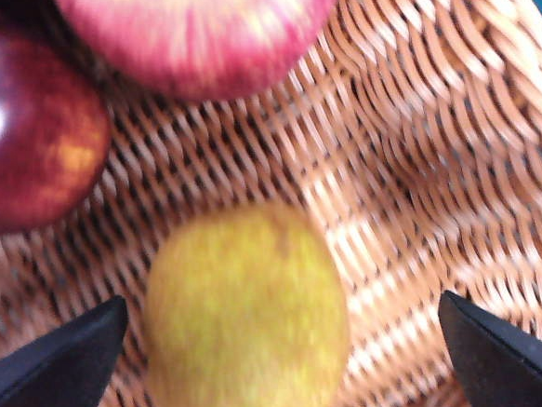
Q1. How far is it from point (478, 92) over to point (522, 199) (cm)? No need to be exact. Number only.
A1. 3

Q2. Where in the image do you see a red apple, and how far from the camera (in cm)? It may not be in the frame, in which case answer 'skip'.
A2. (195, 27), 8 centimeters

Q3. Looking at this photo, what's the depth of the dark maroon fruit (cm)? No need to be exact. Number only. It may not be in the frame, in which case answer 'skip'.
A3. 10

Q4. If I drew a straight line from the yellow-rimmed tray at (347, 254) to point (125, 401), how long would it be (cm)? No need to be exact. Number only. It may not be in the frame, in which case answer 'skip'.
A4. skip

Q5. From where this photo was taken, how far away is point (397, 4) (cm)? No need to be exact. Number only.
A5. 12

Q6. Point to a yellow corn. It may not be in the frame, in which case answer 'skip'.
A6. skip

